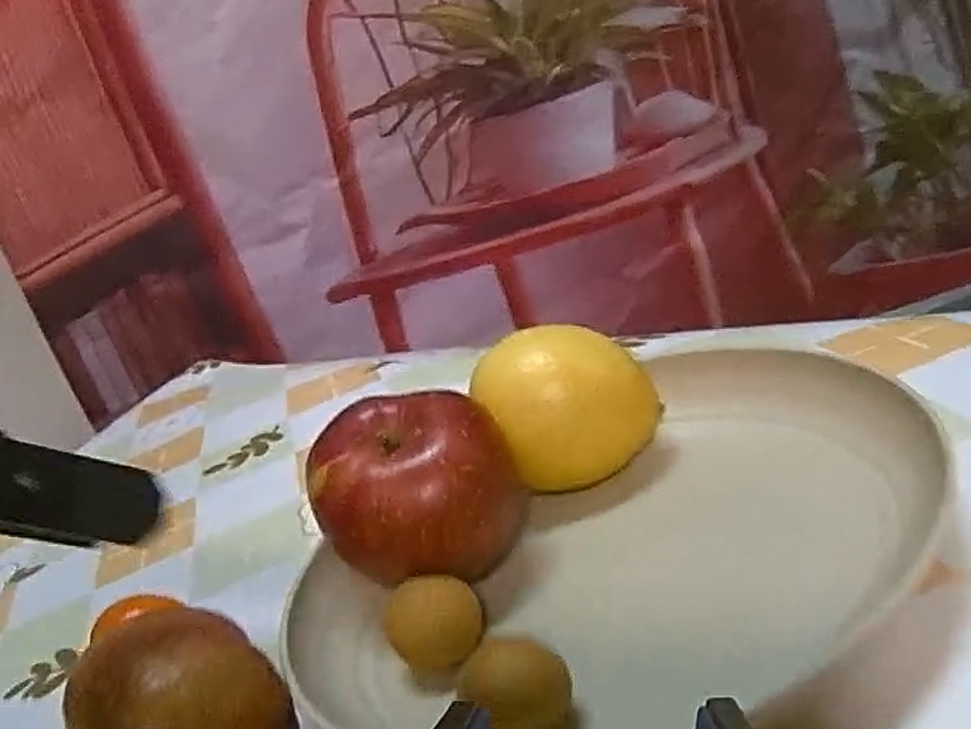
Which side of the lemon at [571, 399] is the red apple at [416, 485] on in the image, left or right?
Answer: left
Toward which side of the frame must the lemon be moved to get to the beige plate at [783, 508]? Say left or right.
Answer: right
Is the width of the red apple over 100 mm?
Answer: no
